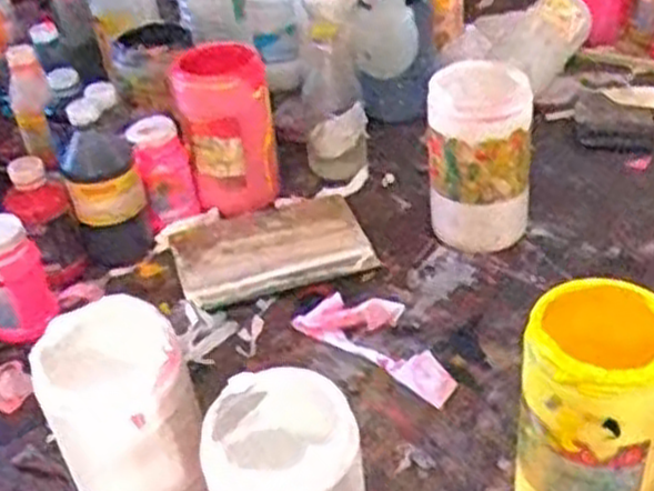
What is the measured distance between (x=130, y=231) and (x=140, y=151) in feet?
0.262

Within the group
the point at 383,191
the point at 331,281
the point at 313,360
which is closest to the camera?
the point at 313,360

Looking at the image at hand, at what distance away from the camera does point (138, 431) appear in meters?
0.543

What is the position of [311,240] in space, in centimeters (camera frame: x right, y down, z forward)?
(-1.5, -0.5, 87.2)

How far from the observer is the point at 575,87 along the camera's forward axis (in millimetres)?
1076

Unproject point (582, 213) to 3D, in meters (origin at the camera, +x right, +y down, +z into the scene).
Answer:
(0.259, -0.032, 0.894)

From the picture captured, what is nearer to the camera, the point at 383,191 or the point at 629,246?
the point at 629,246

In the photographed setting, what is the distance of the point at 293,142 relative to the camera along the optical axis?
110.9cm

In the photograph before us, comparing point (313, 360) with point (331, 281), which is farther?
point (331, 281)

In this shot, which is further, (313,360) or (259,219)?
(259,219)

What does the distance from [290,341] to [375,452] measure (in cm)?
15.1

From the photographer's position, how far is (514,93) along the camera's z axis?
79.4cm

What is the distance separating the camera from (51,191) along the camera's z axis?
85.6 cm

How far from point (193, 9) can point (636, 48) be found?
1.930ft

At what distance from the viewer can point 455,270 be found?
840 mm

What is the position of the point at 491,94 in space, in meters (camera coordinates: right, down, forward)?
(0.148, -0.135, 0.793)

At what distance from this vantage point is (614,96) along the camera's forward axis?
105.5 centimetres

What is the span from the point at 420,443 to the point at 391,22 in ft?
1.802

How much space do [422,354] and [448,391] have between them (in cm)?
3.9

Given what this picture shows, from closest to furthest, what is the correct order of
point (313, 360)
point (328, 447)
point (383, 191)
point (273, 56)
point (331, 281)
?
point (328, 447), point (313, 360), point (331, 281), point (383, 191), point (273, 56)

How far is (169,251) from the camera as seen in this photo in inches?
34.95

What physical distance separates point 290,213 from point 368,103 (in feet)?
0.524

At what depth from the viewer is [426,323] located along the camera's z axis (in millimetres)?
788
